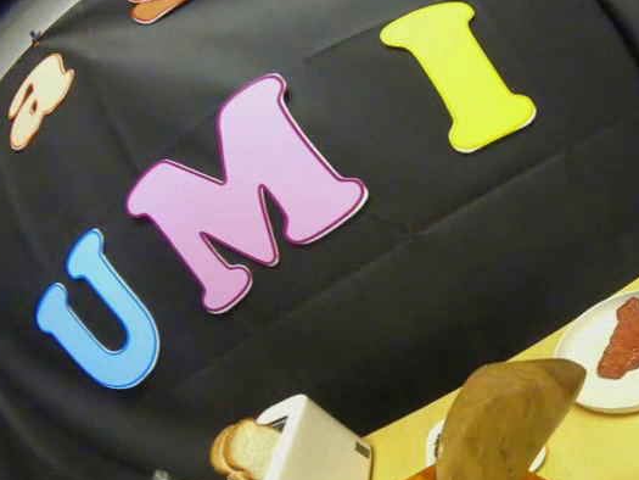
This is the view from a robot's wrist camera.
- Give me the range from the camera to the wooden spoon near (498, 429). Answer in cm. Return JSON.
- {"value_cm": 8.2}
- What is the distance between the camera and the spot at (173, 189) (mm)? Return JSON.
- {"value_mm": 699}
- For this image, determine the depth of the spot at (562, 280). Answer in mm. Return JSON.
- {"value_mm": 604}
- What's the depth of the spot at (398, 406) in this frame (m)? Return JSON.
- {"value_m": 0.690}
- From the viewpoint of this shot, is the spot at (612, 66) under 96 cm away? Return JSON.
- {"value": true}
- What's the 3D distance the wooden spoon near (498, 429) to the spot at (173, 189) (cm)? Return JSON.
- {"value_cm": 71.9}
